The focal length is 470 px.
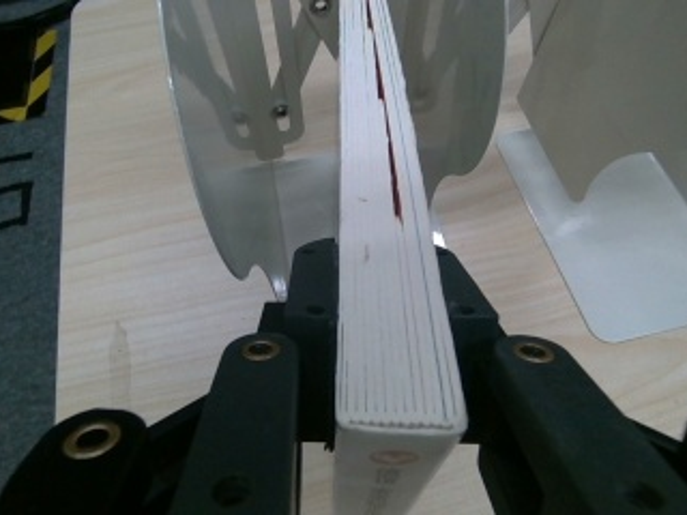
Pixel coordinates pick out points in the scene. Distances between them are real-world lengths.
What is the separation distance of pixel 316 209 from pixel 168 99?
5.30 inches

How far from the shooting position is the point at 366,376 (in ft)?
0.225

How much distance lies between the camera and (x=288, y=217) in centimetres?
25.9

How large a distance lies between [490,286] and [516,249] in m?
0.027

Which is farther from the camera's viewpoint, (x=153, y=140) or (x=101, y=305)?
(x=153, y=140)

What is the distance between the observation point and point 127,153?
0.931 ft

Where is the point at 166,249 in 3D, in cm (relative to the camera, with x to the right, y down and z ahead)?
(-9.7, -0.4, 25.1)

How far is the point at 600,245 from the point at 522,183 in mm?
53

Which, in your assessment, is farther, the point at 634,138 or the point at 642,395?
the point at 642,395

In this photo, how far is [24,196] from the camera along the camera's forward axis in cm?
105.7

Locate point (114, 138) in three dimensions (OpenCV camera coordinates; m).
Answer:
(-0.145, -0.076, 0.289)

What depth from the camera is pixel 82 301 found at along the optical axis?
238mm

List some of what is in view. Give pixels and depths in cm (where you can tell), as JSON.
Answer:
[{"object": "white expanding rack", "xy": [232, 162]}, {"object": "thin book", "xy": [393, 267], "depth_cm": 8.4}]

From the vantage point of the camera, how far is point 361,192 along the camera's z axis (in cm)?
9.7

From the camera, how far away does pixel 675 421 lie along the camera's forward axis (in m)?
0.209

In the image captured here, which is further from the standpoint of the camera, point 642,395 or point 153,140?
point 153,140

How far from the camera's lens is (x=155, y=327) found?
0.231 m

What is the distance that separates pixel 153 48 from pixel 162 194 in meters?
0.132
